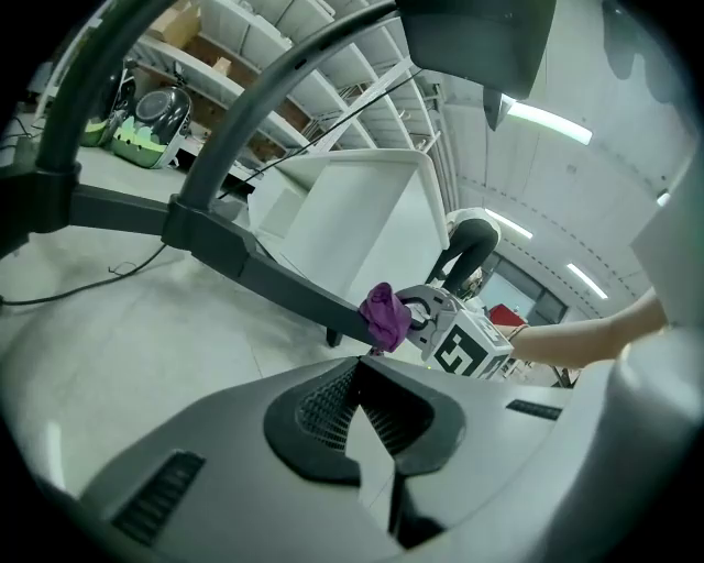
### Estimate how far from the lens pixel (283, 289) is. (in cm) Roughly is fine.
23cm.

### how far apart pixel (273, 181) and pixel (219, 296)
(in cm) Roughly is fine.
69cm.

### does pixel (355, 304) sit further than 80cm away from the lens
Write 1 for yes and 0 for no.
0

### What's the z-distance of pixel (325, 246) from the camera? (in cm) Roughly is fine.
36cm.

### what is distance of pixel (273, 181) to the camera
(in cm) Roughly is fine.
70cm.

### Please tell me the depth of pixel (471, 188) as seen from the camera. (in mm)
3107mm.

